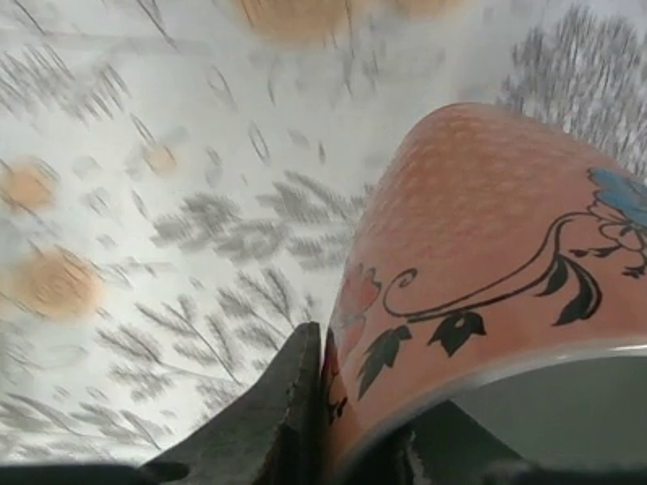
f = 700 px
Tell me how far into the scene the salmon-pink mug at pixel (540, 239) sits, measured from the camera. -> The salmon-pink mug at pixel (540, 239) sits about 10.0 centimetres away.
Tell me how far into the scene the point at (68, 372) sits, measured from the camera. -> The point at (68, 372) sits about 27.7 centimetres away.
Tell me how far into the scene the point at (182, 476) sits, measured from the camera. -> The point at (182, 476) sits about 7.3 centimetres away.
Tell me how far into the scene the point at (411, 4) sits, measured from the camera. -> The point at (411, 4) sits about 22.8 centimetres away.
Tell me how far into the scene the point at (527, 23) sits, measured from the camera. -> The point at (527, 23) sits about 23.2 centimetres away.
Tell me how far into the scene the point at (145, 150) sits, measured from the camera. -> The point at (145, 150) sits about 24.4 centimetres away.
